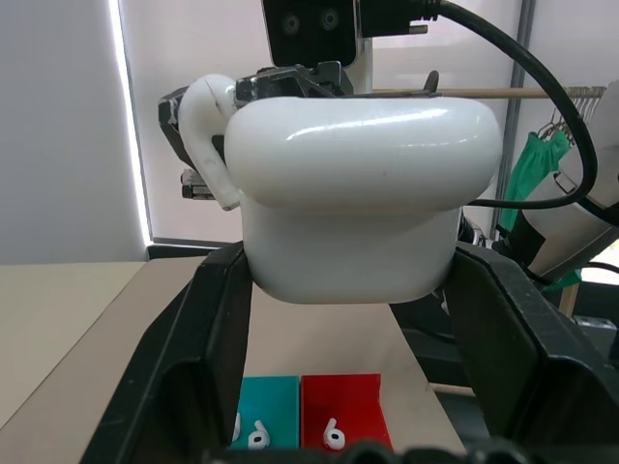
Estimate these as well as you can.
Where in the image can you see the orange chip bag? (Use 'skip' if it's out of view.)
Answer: skip
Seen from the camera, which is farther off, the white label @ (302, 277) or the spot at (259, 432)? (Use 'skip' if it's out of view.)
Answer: skip
